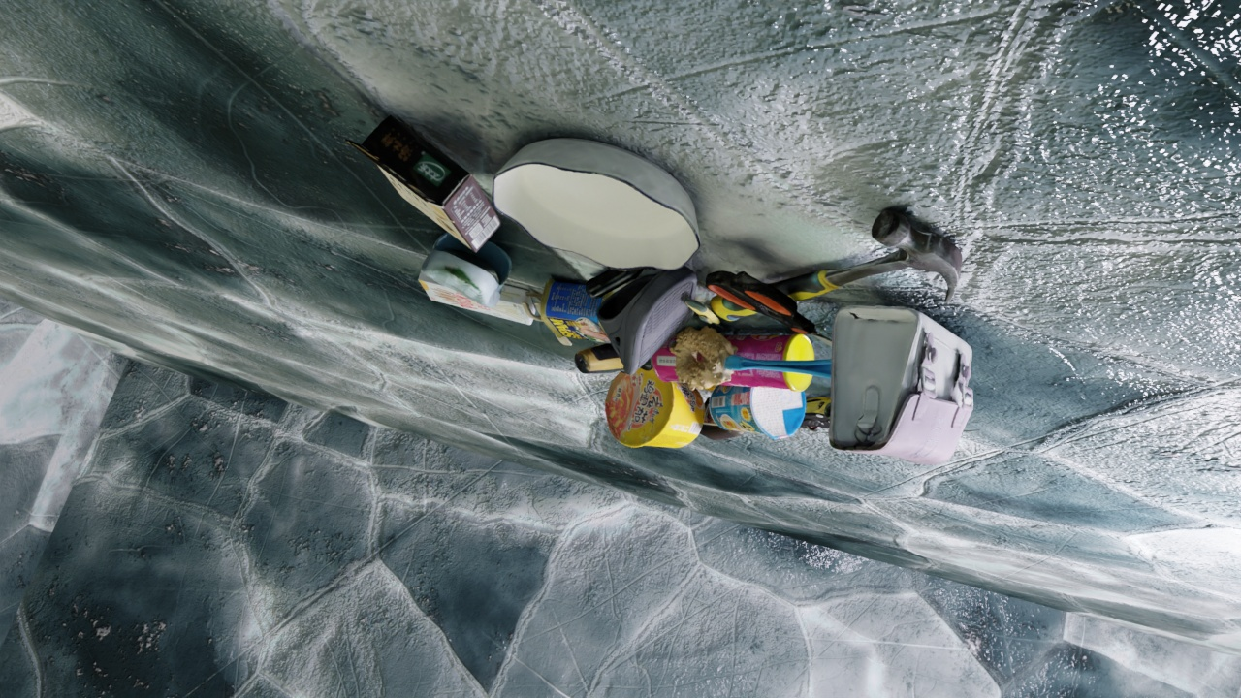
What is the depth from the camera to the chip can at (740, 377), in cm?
115.8
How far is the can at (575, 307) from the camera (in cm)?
116.2
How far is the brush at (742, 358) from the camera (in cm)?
106.8
